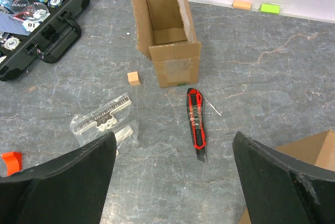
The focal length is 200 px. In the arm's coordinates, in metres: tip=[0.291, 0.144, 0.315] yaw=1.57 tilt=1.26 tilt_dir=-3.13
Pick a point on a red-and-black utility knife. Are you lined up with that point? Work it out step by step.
Red-and-black utility knife: pixel (195, 125)
Where the gripper would land if lowered straight down: (182, 171)
Offset right in the picture ≈ 0.031 m
Offset up in the picture ≈ 0.097 m
Picture right, in the arm's axes = (cos(yaw), sin(yaw)) = (cos(1.57), sin(1.57)) = (0.001, 1.000)
Picture up, in the arm's axes = (-sin(yaw), cos(yaw)) = (-1.000, 0.001)
Move = offset right × picture right + offset up × picture up = 0.031 × (0.001, 1.000) + 0.097 × (-1.000, 0.001) = (-0.097, 0.031) m
Target = tip + move = (0.291, 0.144) + (-0.097, 0.031) = (0.194, 0.175) m
Length of the move = √((-0.097)² + 0.031²) = 0.102 m
Lined up (within 0.02 m)? 0.102 ≥ 0.02, so no
